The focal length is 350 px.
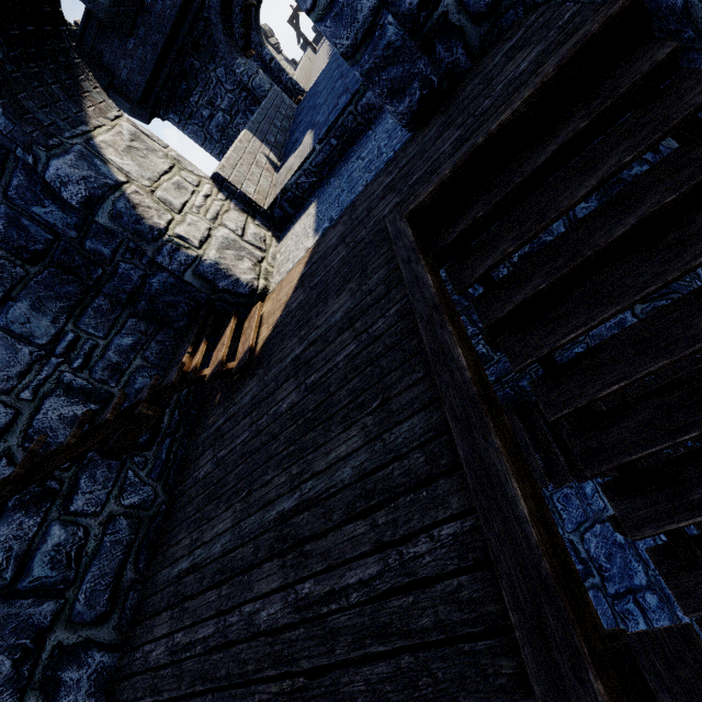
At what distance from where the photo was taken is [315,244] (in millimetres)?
4738

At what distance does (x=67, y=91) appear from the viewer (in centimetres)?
451

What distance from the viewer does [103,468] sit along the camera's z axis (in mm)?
3914

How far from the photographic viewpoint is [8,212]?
4.34m

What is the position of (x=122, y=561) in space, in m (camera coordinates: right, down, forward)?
(-2.33, 2.14, 3.57)

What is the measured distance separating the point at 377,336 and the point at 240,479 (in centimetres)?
177

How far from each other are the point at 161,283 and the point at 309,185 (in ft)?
9.95

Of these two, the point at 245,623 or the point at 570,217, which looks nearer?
the point at 245,623

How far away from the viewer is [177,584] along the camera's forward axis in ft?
9.84

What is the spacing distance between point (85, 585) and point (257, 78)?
1563 centimetres

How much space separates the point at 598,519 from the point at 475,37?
33.8ft

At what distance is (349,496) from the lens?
1.95 metres

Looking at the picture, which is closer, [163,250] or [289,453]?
[289,453]

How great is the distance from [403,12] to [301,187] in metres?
3.25

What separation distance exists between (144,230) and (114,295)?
136 cm

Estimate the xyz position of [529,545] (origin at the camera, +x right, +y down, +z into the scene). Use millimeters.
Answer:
(576, 629, 1135)

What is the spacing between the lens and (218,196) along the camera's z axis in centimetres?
591

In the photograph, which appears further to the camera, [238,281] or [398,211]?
[238,281]

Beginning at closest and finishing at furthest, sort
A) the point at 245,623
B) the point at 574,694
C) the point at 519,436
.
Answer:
the point at 574,694
the point at 245,623
the point at 519,436

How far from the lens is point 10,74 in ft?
12.4

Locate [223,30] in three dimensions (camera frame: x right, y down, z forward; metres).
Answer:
(-4.38, -11.00, 12.03)

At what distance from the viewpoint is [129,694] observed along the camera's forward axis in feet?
8.86

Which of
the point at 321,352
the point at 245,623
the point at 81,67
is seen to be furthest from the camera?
the point at 81,67
